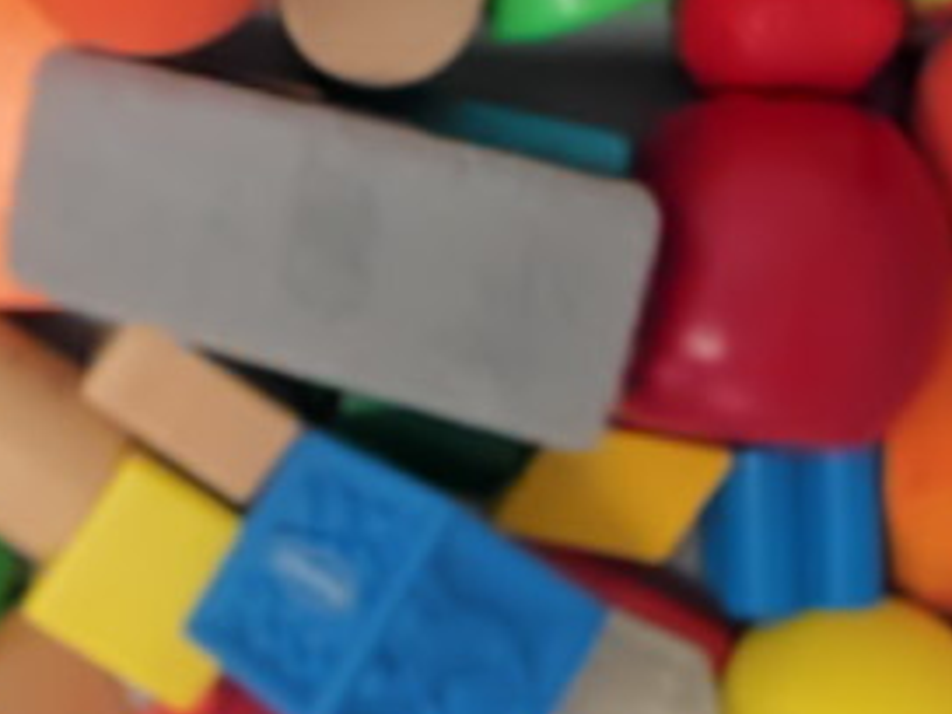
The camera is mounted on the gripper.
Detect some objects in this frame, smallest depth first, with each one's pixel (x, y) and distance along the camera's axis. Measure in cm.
- gray rectangular block: [292, 236], 34.8 cm
- red toy apple: [799, 288], 35.4 cm
- yellow-green cube block: [124, 593], 39.2 cm
- blue toy block: [792, 530], 40.4 cm

